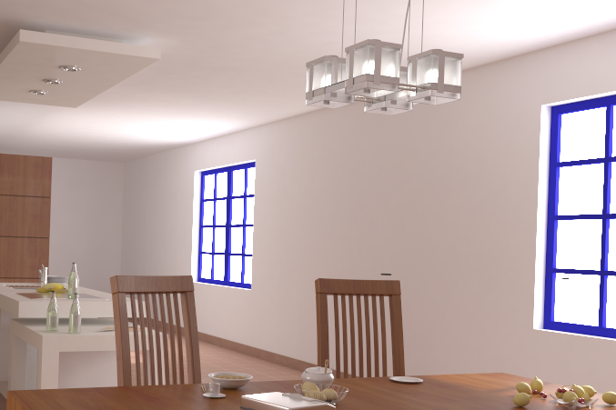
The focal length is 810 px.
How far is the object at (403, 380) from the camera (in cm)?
267.8
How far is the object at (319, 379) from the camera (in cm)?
238.6
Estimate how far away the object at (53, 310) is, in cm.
465.5
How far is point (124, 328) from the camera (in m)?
4.885
